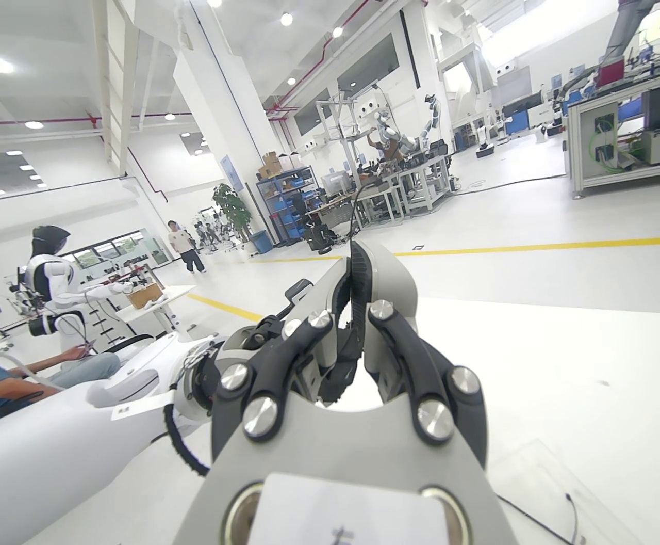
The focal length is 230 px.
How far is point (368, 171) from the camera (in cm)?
440.1
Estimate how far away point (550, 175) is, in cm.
333.3
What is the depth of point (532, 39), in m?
4.832
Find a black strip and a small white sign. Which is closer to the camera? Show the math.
Black strip: at (404, 25), depth: about 517.2 cm
Small white sign: at (299, 510), depth: about 4.4 cm
Depths: 4.4 < 517.2
Closer: small white sign
